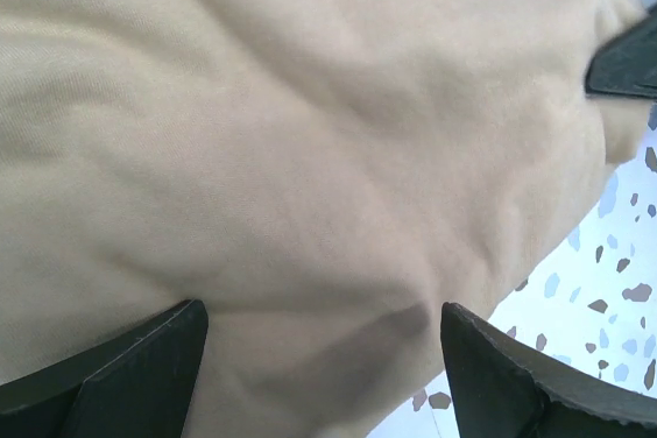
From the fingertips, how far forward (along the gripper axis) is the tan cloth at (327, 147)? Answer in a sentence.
The along-axis distance from the fingertips to the tan cloth works out to 0.04 meters.

